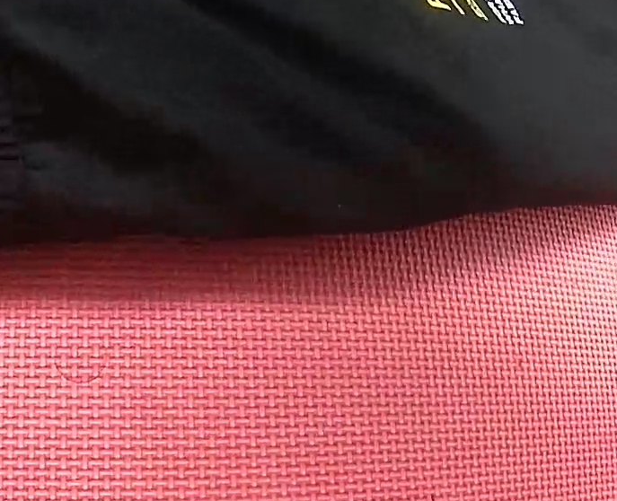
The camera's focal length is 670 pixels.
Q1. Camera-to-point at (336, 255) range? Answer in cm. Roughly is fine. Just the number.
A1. 32

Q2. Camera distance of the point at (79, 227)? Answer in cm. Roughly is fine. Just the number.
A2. 26

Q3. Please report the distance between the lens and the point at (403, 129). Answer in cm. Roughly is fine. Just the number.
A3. 30

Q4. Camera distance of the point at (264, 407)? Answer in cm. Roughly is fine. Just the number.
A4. 28

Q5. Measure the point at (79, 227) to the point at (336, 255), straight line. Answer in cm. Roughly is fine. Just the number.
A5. 12

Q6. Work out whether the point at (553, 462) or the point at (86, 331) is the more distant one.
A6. point at (553, 462)

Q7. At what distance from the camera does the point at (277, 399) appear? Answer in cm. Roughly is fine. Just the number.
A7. 29

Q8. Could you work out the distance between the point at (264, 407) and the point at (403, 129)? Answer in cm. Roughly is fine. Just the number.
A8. 13

